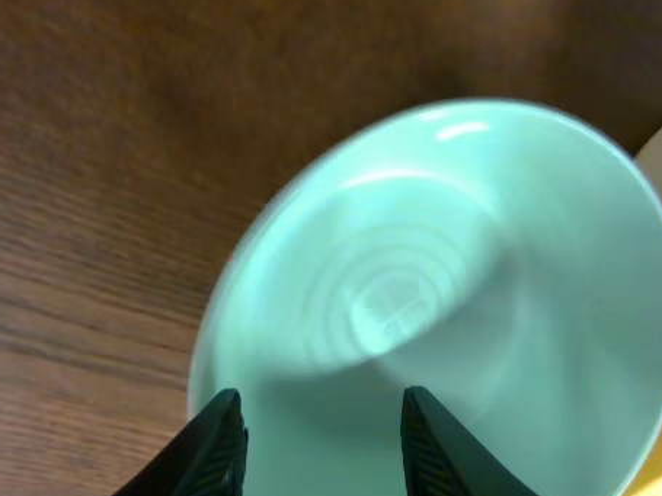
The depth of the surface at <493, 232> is 14.2 cm.
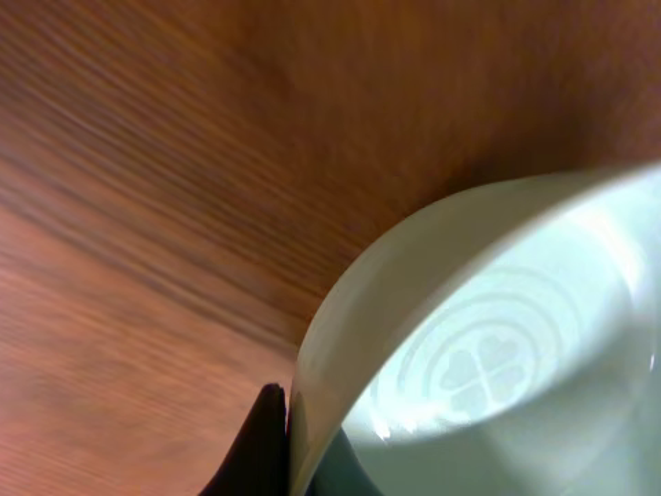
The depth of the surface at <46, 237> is 10.8 cm.
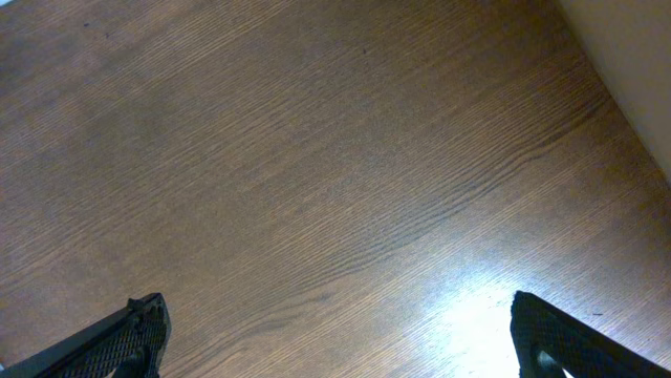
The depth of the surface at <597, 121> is 36.2 cm.
